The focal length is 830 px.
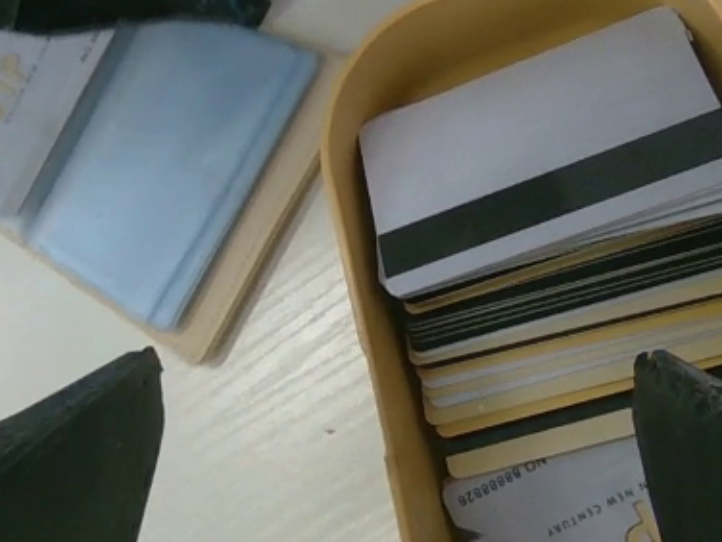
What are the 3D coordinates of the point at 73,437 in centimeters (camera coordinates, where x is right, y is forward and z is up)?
(-3.7, 11.0, -2.2)

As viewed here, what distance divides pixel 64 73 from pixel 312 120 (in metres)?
0.091

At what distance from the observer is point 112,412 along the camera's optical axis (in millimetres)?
124

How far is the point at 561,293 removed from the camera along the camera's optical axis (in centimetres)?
19.8

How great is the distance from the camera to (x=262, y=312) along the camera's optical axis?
253mm

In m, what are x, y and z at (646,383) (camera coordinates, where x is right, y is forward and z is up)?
(0.049, 0.139, -0.019)

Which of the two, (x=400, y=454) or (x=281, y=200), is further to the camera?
(x=281, y=200)

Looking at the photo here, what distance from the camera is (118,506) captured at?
12.6 cm

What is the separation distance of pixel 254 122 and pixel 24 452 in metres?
0.174

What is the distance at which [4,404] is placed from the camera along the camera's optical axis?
28.1 cm

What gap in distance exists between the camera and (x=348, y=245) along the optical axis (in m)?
0.204

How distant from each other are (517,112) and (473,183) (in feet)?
0.071

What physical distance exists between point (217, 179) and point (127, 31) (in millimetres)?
66

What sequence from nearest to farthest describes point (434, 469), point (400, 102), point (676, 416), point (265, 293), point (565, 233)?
point (676, 416) → point (565, 233) → point (434, 469) → point (400, 102) → point (265, 293)

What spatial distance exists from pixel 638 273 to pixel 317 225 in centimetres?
10.0

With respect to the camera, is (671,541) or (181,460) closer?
(671,541)

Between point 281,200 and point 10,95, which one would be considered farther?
point 10,95

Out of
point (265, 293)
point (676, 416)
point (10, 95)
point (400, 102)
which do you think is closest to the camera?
point (676, 416)

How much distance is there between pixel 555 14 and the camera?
0.700 ft

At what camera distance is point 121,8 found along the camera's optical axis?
23.9cm

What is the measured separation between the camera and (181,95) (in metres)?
0.270

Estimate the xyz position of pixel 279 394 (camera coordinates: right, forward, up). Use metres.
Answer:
(-0.024, 0.247, -0.037)

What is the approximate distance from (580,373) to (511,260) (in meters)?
0.034
